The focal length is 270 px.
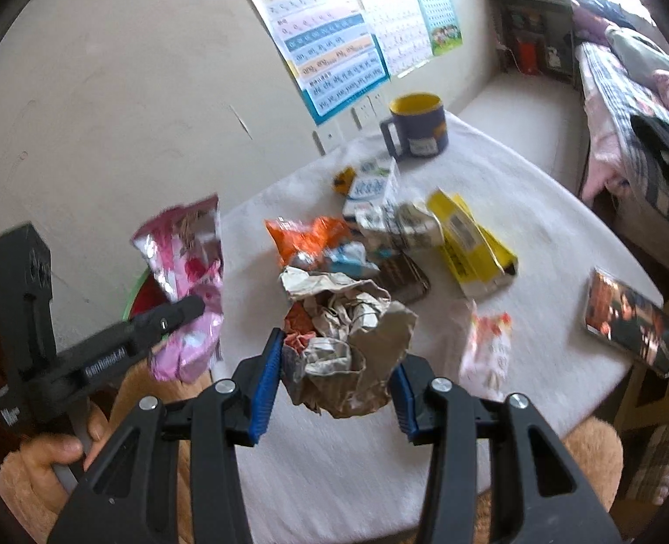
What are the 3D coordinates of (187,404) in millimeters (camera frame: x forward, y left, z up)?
(71, 49, -44)

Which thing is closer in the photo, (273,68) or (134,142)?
(134,142)

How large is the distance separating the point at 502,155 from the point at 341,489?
47.5 centimetres

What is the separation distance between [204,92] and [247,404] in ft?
2.139

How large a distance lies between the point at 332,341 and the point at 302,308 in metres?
0.024

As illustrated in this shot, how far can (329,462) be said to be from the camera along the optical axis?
0.202 metres

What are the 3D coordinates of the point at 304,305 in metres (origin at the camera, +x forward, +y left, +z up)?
(0.118, 0.013, -0.015)

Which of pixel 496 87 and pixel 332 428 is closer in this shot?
pixel 332 428

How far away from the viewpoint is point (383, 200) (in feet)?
0.998

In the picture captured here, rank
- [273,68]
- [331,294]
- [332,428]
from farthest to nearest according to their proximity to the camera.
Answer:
[273,68]
[332,428]
[331,294]

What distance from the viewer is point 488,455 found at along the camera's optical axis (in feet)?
0.513

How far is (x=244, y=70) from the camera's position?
19.25 inches

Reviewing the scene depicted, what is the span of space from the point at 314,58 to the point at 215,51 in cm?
29.4

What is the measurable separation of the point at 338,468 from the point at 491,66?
2.288 meters

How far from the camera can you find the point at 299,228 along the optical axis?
0.353m

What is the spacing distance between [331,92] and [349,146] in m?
0.374

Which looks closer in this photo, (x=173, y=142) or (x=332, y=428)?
(x=332, y=428)

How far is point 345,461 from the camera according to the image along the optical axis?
7.80 inches

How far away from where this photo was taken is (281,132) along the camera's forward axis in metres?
0.650

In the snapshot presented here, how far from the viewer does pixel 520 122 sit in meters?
0.994

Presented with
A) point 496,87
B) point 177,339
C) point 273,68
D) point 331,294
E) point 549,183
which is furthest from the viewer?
point 496,87

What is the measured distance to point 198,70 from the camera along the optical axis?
0.418 meters

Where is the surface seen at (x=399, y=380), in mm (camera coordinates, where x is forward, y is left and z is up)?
(85, -22, -37)
